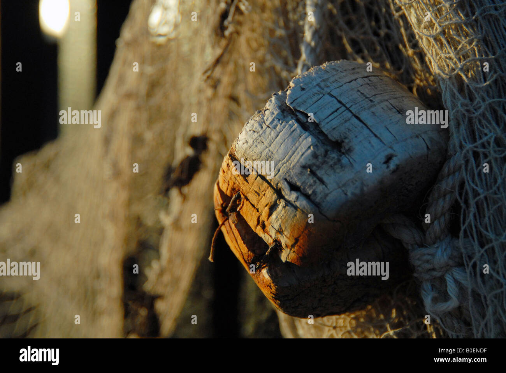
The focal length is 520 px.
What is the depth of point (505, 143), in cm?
20.9
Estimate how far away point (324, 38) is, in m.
0.266
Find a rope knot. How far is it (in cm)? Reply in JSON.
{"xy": [435, 259], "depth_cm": 21.0}
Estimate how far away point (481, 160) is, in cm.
21.0
